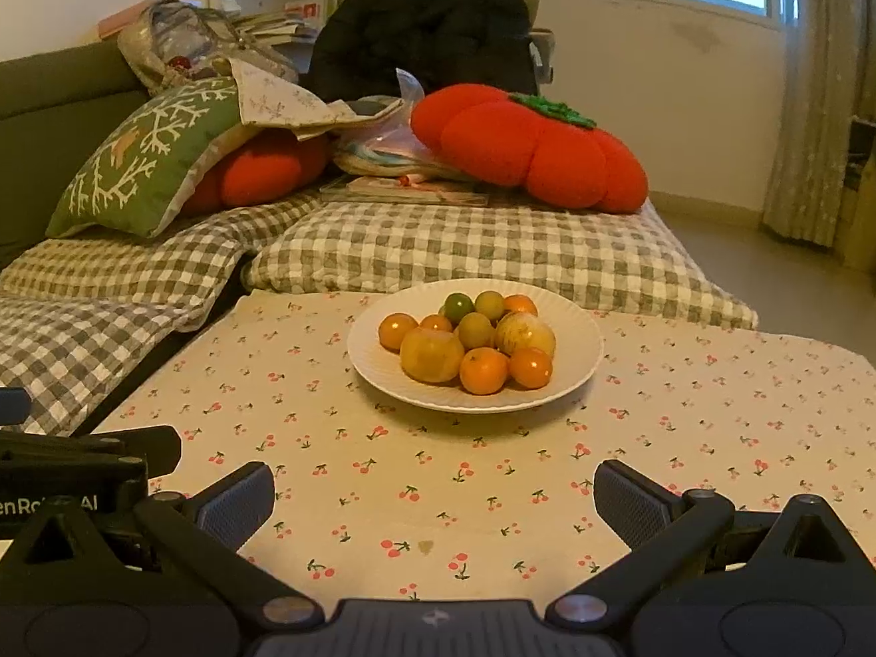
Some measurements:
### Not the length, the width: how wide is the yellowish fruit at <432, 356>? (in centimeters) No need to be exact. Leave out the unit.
5

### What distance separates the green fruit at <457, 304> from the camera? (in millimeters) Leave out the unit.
425

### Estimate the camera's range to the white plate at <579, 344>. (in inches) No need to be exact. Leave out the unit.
16

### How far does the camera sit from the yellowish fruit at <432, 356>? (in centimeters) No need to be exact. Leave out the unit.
37

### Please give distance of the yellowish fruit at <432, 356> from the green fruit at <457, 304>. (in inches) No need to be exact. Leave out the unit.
3

